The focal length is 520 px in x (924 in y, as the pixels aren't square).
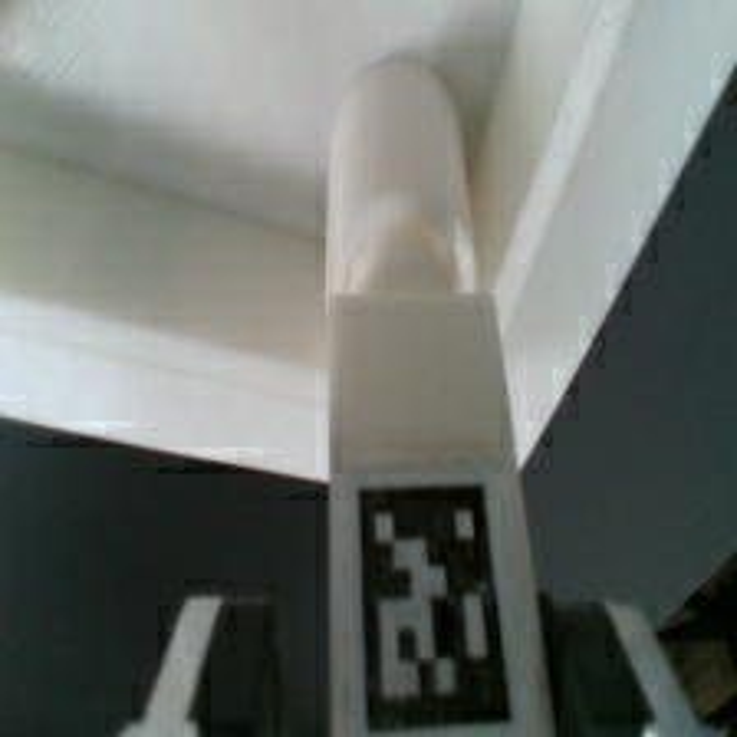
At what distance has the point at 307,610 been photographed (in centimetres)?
25.1

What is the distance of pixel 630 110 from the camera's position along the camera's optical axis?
0.094 m

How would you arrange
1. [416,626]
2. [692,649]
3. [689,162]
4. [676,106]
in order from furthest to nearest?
[692,649] → [689,162] → [676,106] → [416,626]

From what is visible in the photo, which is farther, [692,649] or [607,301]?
[692,649]

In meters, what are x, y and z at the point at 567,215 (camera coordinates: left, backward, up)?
(-0.039, -0.105, 0.017)

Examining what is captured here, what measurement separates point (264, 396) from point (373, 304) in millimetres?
55

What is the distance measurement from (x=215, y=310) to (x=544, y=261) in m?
0.075

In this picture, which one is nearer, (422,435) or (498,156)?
(422,435)

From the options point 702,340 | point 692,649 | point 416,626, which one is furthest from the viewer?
point 692,649

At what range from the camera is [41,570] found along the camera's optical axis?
8.83 inches

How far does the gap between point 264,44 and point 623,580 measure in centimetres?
21.8

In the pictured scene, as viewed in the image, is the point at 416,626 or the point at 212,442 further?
the point at 212,442

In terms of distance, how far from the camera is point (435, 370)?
0.262ft

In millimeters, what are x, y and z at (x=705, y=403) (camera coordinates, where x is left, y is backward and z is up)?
(-118, -185, -8)

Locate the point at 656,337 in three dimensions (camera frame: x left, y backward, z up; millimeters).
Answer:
(-91, -168, 5)

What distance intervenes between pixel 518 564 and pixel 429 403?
0.059 feet

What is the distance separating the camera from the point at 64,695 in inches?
11.43

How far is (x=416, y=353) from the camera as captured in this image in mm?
80

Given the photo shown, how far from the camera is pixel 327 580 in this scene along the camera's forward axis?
238 mm

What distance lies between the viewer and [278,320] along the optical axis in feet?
0.414

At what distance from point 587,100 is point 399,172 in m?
0.035

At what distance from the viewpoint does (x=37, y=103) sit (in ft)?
0.391
